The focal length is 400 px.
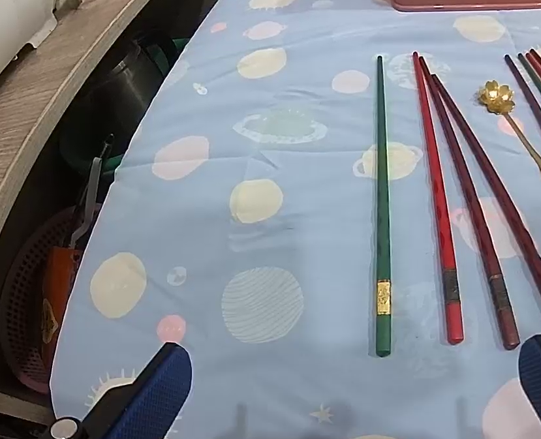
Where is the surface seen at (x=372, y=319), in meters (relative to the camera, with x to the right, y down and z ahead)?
(0.051, 0.051, 0.196)

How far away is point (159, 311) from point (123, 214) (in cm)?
9.0

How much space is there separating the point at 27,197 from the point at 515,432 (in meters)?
0.723

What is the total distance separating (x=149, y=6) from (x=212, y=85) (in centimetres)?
41.5

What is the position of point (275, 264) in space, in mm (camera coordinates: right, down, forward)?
(3, 26, 230)

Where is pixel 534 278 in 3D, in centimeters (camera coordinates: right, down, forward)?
(13.9, 3.2, 17.8)

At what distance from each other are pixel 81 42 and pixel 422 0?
341mm

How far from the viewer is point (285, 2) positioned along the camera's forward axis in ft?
1.339

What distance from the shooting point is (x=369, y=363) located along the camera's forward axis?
185mm

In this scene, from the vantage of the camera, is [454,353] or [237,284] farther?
[237,284]

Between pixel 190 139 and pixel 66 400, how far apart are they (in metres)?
0.213

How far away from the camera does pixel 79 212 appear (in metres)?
0.573

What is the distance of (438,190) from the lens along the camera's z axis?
0.222 meters

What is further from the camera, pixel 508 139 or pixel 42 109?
pixel 42 109

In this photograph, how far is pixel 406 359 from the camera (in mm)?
180

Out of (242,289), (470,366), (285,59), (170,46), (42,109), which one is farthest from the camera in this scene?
(170,46)

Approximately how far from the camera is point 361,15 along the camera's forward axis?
0.355 m

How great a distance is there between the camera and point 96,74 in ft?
1.793

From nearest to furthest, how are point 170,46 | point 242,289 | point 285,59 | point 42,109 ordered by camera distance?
point 242,289 < point 42,109 < point 285,59 < point 170,46

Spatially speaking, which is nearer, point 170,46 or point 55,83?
point 55,83

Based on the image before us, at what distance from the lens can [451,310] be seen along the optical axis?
18.2cm

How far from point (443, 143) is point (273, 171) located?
0.116 m

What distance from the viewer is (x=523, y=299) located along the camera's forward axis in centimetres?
17.6
